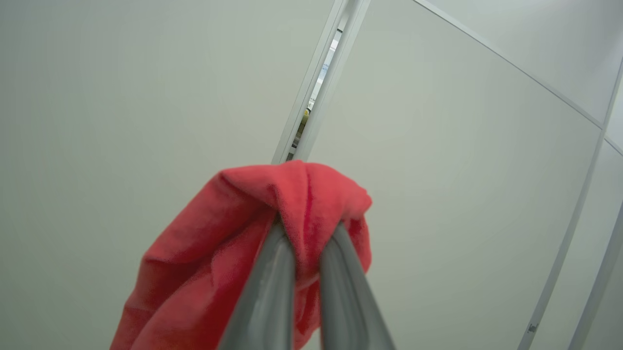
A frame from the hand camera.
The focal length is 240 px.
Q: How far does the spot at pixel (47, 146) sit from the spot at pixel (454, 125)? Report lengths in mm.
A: It comes to 954 millimeters.
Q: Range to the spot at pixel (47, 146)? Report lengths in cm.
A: It's about 43.6 centimeters away.
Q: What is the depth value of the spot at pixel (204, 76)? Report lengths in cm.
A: 49.9 centimeters.
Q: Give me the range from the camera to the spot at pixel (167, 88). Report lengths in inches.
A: Somewhere near 19.0 inches.
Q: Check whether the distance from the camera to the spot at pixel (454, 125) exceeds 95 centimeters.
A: nope
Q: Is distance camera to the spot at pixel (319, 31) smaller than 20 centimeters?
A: nope
